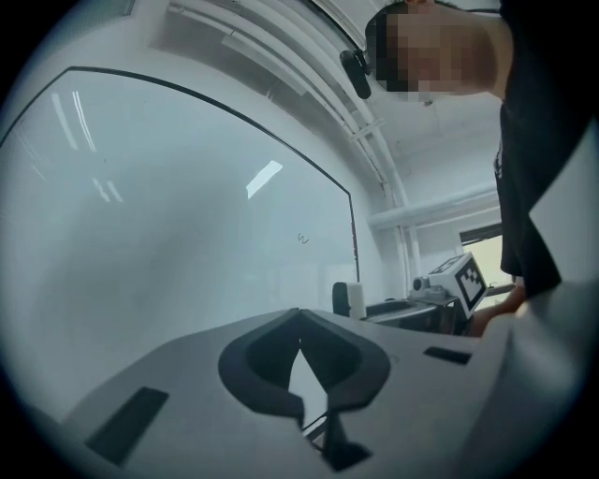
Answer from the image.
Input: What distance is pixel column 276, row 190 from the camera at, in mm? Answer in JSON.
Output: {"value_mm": 354}
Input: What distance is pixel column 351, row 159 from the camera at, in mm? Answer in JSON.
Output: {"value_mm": 1917}
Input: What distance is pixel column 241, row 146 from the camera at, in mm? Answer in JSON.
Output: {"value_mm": 302}
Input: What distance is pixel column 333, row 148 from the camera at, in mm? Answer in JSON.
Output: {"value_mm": 1528}
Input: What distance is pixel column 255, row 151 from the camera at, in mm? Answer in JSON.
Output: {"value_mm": 330}
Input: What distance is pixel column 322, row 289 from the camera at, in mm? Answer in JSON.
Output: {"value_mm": 403}
